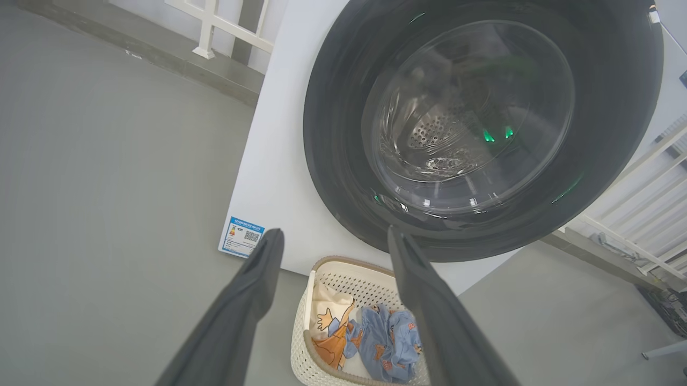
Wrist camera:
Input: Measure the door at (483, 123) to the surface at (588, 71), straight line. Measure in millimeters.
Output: 142 millimeters
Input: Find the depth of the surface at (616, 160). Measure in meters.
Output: 0.365 meters
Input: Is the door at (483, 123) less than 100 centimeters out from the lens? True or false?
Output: true
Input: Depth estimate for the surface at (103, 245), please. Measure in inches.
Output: 18.5 inches
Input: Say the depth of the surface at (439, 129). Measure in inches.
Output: 17.3 inches
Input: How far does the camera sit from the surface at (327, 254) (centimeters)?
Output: 55.1 centimeters
